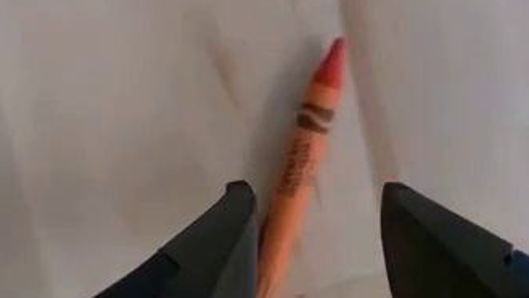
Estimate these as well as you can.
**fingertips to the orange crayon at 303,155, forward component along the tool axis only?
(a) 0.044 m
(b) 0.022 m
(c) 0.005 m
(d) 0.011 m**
b

